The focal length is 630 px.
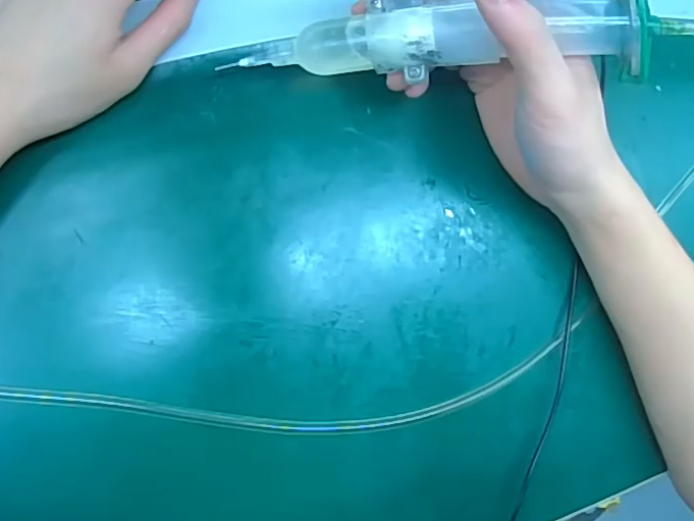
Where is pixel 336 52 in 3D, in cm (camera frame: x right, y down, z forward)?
(-0.4, -9.2, 26.6)

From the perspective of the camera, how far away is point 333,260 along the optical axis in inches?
12.32

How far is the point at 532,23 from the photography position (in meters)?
0.23

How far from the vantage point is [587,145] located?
0.26 metres

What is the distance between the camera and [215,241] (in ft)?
0.98

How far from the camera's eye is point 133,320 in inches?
11.39

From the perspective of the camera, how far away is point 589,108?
258mm

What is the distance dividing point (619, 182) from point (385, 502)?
0.21 meters

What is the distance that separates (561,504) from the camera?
0.34 m

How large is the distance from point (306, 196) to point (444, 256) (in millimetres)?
78

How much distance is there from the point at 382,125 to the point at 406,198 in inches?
1.57

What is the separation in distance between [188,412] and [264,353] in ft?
0.16

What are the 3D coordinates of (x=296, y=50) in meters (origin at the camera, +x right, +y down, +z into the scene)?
(-0.022, -0.095, 0.272)

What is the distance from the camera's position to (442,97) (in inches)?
12.79

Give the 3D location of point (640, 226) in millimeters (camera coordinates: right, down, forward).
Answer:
(146, -20, 289)

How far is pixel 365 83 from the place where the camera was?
0.32 meters
